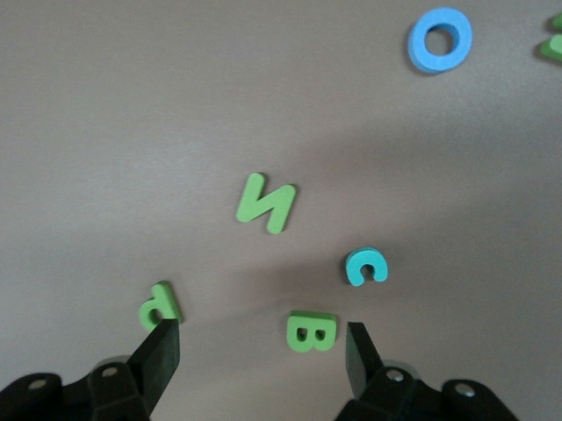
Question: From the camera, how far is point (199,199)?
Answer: 21.8 cm

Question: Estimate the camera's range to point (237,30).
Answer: 20.0 cm

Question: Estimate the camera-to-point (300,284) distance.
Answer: 22.1 cm

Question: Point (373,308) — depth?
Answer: 22.0 cm

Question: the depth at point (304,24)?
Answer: 19.7 cm

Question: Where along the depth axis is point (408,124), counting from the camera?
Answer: 20.1 cm

